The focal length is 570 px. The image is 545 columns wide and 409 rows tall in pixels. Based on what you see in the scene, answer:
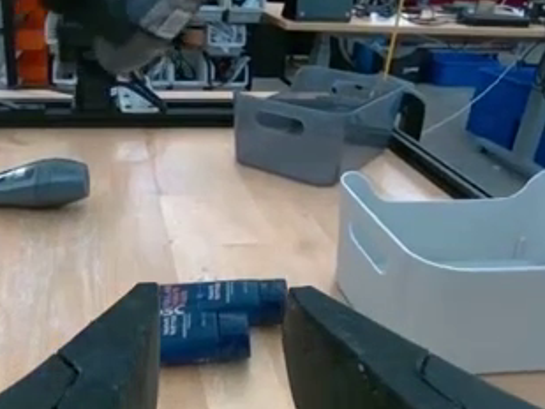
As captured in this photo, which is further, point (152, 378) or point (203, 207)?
point (203, 207)

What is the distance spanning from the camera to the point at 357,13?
97.41 inches

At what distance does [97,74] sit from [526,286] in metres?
0.546

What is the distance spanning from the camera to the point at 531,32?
101.82 inches

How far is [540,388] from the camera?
0.368 metres

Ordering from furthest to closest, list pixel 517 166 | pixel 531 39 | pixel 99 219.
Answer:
pixel 517 166 > pixel 531 39 > pixel 99 219

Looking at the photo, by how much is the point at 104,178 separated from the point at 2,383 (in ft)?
1.001

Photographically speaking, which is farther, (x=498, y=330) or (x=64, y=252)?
(x=64, y=252)

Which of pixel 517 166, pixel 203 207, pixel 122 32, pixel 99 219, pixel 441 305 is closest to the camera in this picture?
pixel 441 305

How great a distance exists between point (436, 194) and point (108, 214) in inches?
13.41

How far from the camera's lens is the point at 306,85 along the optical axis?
758 millimetres

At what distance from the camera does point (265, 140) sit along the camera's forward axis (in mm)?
621

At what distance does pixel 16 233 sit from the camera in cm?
45.3

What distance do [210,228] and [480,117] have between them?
10.773 ft

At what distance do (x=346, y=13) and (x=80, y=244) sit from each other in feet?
6.742

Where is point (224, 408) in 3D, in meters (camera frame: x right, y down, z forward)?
(-0.027, 0.112, 0.313)

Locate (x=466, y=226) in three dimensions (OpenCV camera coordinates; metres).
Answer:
(0.147, 0.017, 0.481)

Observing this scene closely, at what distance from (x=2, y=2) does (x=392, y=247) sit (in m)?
2.724

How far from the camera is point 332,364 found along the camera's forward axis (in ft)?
0.272

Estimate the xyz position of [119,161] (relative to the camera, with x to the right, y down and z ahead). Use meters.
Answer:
(-0.173, -0.048, 0.621)

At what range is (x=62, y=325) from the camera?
354 mm

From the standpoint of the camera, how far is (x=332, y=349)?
0.082 m
